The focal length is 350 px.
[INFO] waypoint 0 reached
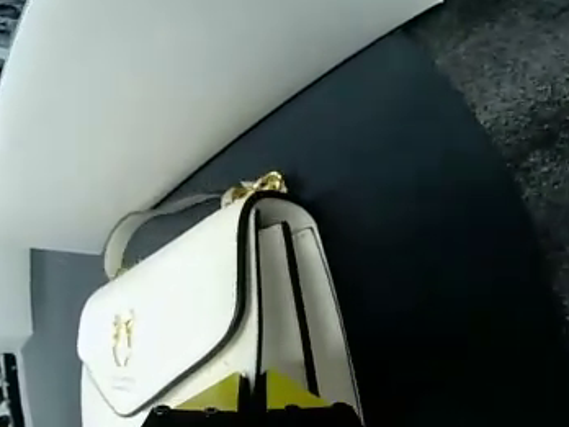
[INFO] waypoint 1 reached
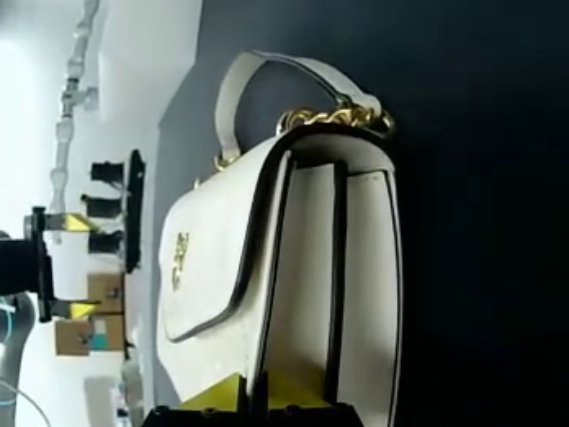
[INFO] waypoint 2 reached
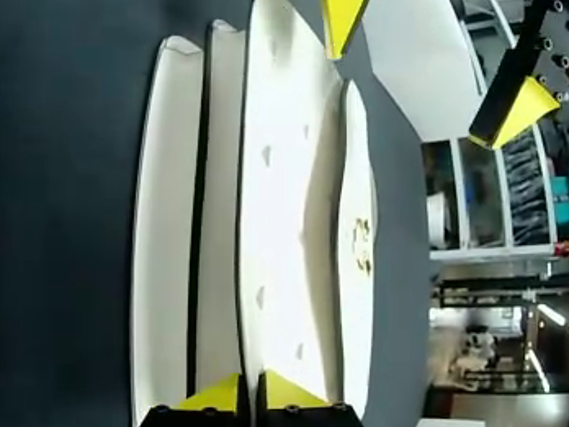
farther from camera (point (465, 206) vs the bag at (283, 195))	point (465, 206)
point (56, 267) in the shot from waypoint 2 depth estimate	9.8 centimetres
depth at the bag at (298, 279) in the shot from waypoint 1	11.7 centimetres
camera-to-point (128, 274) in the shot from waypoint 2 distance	12.3 centimetres
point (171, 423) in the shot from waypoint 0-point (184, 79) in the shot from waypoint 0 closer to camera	point (171, 423) in the shot from waypoint 0
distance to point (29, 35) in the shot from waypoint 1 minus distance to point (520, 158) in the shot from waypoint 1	214.9 centimetres
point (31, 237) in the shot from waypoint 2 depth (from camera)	9.2 centimetres
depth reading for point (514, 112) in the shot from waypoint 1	8.5 centimetres
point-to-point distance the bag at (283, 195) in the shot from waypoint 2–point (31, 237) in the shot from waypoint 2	9.0 centimetres
